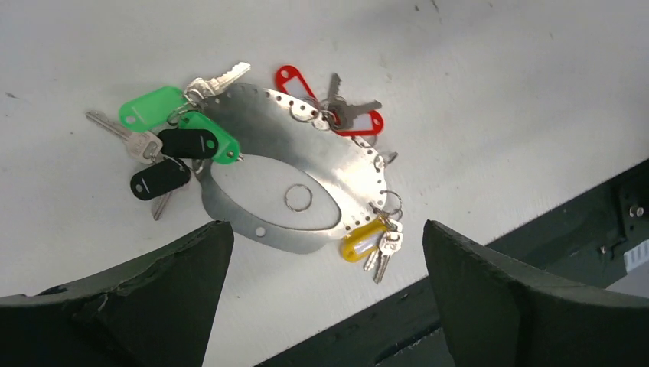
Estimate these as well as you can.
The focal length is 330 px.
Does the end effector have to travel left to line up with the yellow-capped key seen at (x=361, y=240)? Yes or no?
No

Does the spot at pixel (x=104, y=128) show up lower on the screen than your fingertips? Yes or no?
No

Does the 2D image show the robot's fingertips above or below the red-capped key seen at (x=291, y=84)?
Below

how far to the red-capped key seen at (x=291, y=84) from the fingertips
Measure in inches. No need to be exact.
~6 inches

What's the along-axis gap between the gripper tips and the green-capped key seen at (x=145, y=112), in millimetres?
~107 millimetres

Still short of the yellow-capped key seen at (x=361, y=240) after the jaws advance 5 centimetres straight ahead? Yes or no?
Yes

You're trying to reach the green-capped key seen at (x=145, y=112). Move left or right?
Left

